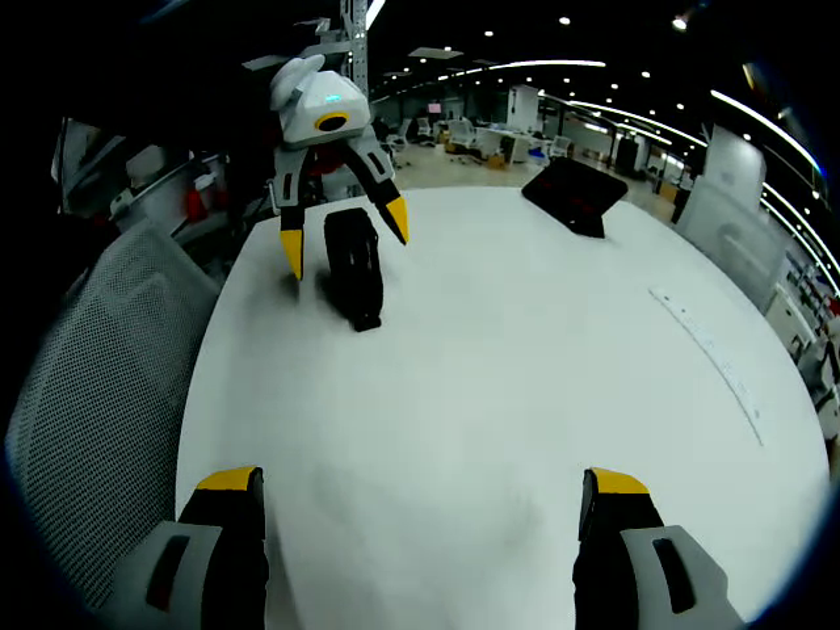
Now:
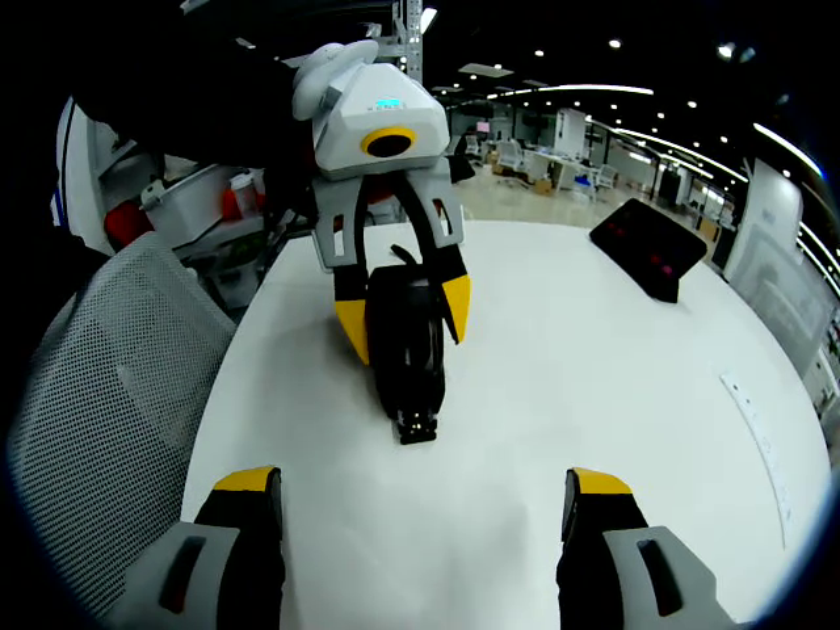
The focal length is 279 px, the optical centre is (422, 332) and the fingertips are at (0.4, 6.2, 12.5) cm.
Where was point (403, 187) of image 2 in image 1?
[346, 150]
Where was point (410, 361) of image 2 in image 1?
[354, 261]
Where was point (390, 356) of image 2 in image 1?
[336, 262]
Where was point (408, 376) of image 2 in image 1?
[357, 277]
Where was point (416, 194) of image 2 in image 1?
[356, 153]
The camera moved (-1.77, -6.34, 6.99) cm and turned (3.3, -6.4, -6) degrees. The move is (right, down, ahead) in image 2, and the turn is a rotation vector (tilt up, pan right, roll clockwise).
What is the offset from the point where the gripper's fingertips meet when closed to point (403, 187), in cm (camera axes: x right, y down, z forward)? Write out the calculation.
In image 1: (346, 150)
Lens distortion: too large to triangulate
Estimated depth ≈ 17.0 cm
Right of the camera ≈ -1.3 cm
Down from the camera ≈ -9.9 cm
Offset = (right, down, depth) - fingertips = (-1.3, -9.9, 17.0) - (0.4, 6.2, 12.5) = (-1.7, -16.1, 4.5) cm
Between the fingers? no
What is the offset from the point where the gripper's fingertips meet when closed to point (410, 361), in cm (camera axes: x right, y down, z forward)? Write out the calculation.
In image 1: (354, 261)
Lens distortion: small
Without the rotation = (354, 261) rotated by (-3.3, 6.4, 6) degrees = (394, 274)
Shift in y = 274 - 361 = -87 px
Pixels from centre = 274 - 332 = -58 px
Depth = (focal length × move down - pixels from centre × move ahead) / shift = (279 × (-6.34) - (-58) × 6.99) / (-87) = (-1768.86 - (-405.42)) / (-87) = -1363.44 / (-87) = 15.7 cm
Right of the camera = (x - centre x) × depth / focal length = (410 - 422) × 15.7 / 279 = -0.7 cm
Down from the camera = (y - centre y) × depth / focal length = (361 - 332) × 15.7 / 279 = 1.6 cm
Offset = (right, down, depth) - fingertips = (-0.7, 1.6, 15.7) - (0.4, 6.2, 12.5) = (-1.1, -4.6, 3.2) cm
Between the fingers? no
